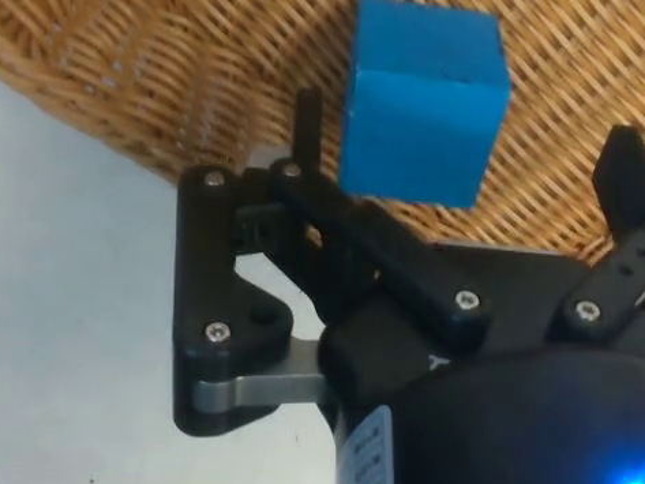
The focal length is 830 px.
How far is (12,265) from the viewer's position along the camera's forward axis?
402 millimetres

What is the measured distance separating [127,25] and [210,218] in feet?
0.446

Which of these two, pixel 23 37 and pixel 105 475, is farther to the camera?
pixel 105 475

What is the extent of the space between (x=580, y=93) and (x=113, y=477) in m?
0.364

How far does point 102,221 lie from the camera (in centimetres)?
38.4

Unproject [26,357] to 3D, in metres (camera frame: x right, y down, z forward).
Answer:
(-0.155, 0.061, 0.447)

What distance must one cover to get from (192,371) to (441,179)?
128 millimetres

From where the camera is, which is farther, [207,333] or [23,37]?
[23,37]

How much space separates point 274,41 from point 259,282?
0.491 feet

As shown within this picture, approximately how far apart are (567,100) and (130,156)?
165 mm

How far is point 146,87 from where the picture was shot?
279 millimetres

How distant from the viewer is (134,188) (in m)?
0.371

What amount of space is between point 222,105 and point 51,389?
23.7 centimetres

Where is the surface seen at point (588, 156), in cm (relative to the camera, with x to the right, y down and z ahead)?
(10.9, -3.5, 33.5)

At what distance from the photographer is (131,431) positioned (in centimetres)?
48.7

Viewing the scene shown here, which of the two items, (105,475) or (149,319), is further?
(105,475)

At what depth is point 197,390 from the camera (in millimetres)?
148

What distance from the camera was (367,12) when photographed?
0.841 feet

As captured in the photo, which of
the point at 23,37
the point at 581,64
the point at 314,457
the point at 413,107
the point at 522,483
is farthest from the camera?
the point at 314,457

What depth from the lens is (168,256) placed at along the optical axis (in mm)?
398

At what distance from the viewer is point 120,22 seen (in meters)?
0.281

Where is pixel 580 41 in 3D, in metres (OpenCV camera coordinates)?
(0.095, -0.074, 0.301)

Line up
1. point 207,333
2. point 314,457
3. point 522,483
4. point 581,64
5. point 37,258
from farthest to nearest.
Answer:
point 314,457, point 37,258, point 581,64, point 207,333, point 522,483
